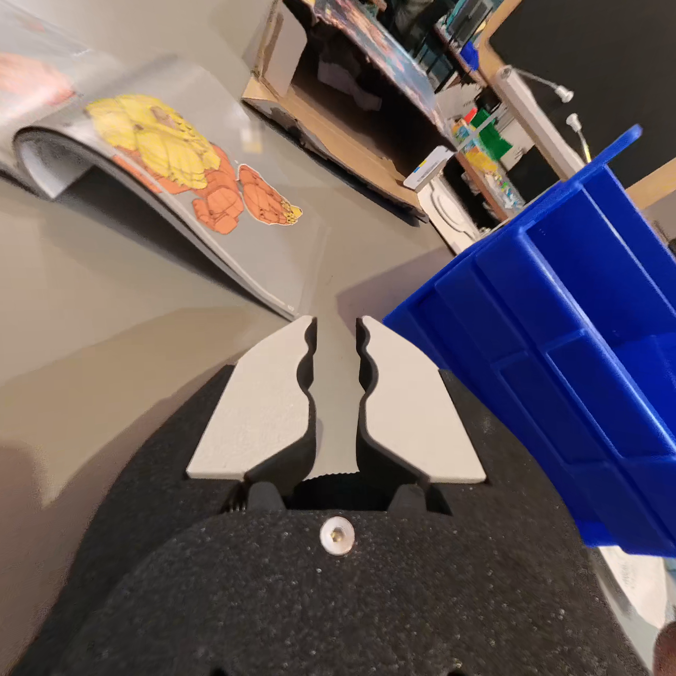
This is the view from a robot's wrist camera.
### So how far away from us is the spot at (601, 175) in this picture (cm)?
31.3

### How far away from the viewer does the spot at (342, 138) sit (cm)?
37.3

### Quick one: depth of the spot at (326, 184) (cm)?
31.0

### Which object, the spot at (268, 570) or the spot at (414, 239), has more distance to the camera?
spot at (414, 239)

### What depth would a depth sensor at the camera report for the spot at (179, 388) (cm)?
14.3

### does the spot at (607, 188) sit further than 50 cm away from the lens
no

